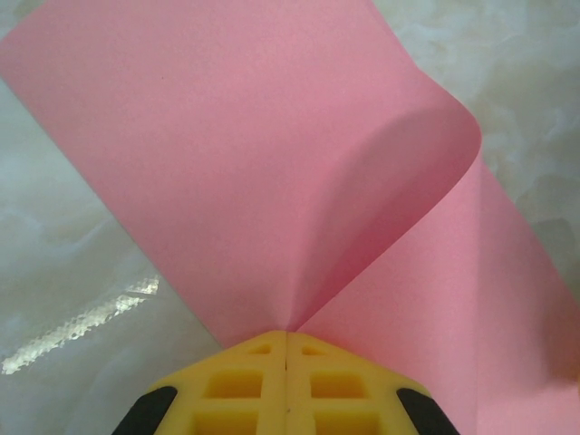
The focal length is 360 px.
depth at the surface at <342, 329> (mm): 95
more distant of the surface at <55, 60> / the surface at <500, 148>: surface at <500, 148>
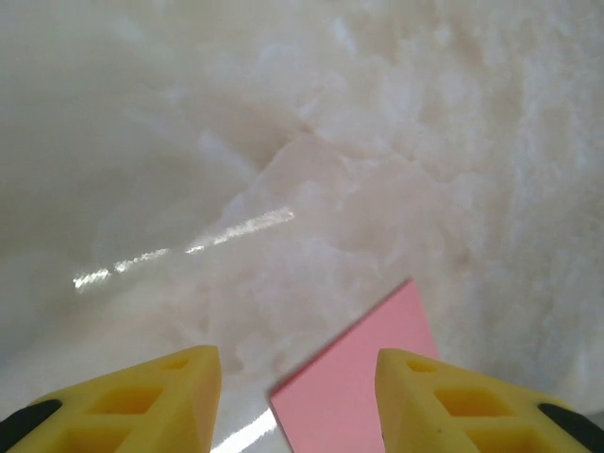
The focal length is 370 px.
depth at the surface at <427, 104> (mm): 200
more distant of the surface at <531, 101> / the surface at <378, 383>: surface at <531, 101>
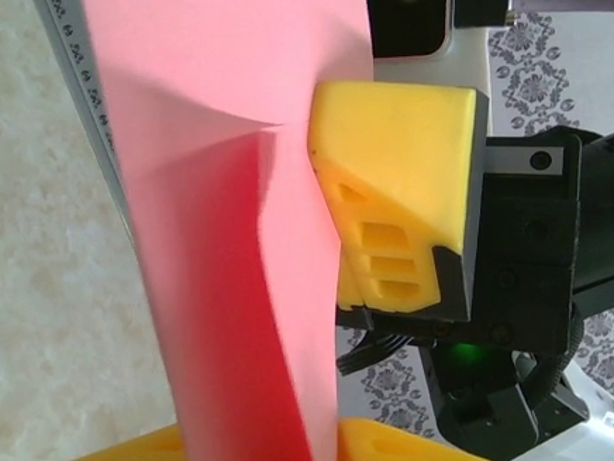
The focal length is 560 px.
depth at the surface at <57, 106> (mm): 547
more distant of the surface at <606, 437> / the surface at <452, 272>: surface at <606, 437>
